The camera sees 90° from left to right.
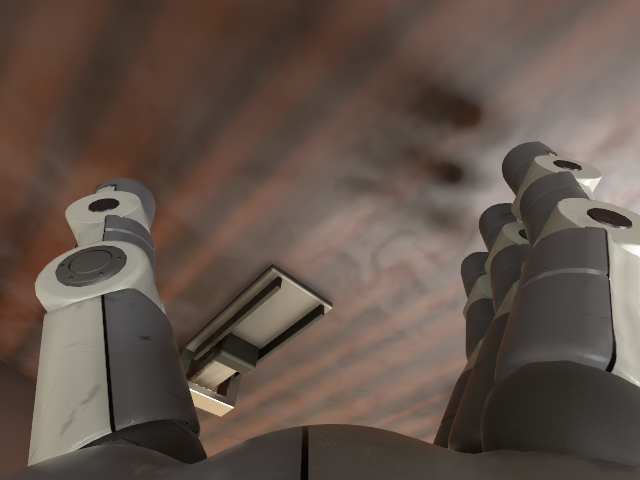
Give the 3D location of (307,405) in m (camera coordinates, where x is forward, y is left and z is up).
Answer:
(0.316, 0.012, -0.164)

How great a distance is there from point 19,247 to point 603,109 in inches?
13.44

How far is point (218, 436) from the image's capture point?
0.36 meters

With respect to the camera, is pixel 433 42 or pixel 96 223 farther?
pixel 433 42

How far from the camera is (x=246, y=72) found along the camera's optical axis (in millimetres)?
147

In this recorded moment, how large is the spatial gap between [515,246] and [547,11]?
0.10 metres

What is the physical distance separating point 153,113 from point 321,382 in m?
0.25

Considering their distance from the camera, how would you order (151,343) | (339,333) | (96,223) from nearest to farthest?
(151,343) → (96,223) → (339,333)

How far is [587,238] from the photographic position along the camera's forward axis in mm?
72

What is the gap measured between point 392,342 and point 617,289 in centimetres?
20.8

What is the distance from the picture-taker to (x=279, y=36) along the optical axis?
13.8cm

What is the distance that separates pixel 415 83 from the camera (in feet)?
0.49

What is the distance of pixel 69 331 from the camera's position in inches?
3.00

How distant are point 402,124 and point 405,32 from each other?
39mm

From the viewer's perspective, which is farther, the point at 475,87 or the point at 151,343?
the point at 475,87

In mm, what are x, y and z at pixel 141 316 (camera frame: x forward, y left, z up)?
(84, 47, -20)

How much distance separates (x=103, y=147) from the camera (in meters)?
0.17

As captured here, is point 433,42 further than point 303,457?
Yes

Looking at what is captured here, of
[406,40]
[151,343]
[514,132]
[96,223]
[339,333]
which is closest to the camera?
[151,343]

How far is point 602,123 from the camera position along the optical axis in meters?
0.16

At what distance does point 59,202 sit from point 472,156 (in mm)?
234

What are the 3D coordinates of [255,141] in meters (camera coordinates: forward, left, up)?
(0.165, 0.033, 0.051)

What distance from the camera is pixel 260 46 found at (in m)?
0.14
